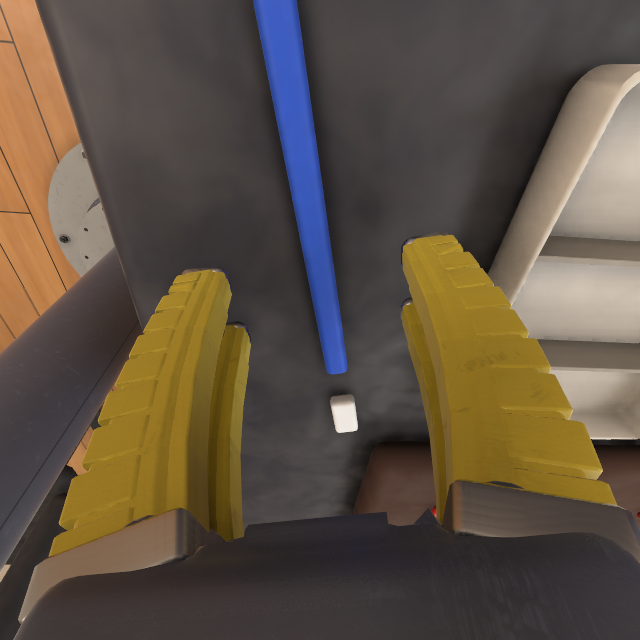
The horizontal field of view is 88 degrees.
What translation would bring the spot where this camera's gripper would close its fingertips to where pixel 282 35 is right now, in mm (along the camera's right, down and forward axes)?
(-12, -85, -38)

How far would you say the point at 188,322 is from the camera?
0.354 feet

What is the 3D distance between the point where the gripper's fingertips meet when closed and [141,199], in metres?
0.09

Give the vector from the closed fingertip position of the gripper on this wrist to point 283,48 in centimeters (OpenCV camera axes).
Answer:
(-1.2, -8.3, -3.6)

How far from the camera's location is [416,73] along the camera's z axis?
0.12 metres

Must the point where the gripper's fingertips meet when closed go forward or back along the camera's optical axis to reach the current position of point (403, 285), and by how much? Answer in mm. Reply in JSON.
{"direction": "forward", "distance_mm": 34}

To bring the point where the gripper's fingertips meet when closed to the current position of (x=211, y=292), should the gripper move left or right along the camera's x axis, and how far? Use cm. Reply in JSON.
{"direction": "left", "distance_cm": 4.0}

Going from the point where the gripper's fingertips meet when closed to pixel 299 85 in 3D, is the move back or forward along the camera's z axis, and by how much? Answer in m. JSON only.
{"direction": "back", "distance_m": 0.029}

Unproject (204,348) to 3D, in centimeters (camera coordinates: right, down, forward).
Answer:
(-3.5, 0.9, 10.1)

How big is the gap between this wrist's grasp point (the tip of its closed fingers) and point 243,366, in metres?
0.04

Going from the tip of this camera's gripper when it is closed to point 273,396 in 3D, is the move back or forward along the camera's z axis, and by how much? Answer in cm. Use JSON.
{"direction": "forward", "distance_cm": 8.8}

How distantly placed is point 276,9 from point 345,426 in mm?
227

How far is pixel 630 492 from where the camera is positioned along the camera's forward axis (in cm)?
28.2

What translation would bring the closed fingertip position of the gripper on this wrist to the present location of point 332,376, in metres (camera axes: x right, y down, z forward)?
(0.009, 0.047, 0.077)

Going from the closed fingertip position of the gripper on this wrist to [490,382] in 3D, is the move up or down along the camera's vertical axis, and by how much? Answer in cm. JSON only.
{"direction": "down", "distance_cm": 2.2}

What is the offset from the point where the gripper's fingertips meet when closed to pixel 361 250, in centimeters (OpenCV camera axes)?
(2.1, -2.6, 2.0)

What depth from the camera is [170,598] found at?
4.6 centimetres

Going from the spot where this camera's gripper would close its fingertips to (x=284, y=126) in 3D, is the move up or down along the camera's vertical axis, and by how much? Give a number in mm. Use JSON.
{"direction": "up", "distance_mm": 65}
